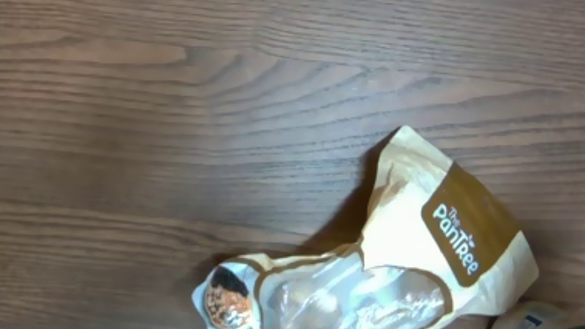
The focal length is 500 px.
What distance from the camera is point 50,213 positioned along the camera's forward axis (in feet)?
1.120

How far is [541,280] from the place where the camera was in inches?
15.42

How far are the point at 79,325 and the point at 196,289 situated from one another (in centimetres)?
9.6

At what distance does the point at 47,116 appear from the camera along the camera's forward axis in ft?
1.119

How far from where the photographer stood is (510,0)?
387 mm

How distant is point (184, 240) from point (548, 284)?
27.6cm

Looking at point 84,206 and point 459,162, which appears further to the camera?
point 459,162

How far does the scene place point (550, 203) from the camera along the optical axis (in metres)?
0.392

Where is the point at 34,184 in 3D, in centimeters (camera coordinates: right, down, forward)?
(-18.3, 1.4, 34.0)

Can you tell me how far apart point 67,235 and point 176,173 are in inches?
3.53

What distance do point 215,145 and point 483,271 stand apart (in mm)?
204

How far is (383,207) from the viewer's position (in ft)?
1.068

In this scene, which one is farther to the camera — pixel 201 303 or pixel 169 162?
pixel 169 162

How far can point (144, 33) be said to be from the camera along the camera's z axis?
350 millimetres

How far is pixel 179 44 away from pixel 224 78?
0.040 metres

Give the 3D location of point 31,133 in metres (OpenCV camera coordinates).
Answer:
(-0.185, -0.022, 0.340)

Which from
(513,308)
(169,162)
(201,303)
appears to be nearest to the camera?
(201,303)

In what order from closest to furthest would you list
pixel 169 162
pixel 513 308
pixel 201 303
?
pixel 201 303
pixel 169 162
pixel 513 308

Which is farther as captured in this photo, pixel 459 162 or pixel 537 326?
pixel 459 162

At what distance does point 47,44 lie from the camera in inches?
13.43

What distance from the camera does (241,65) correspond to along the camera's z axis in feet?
1.180

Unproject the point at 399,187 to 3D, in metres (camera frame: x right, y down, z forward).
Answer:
(0.068, 0.015, 0.334)

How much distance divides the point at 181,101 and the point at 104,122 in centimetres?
5.7
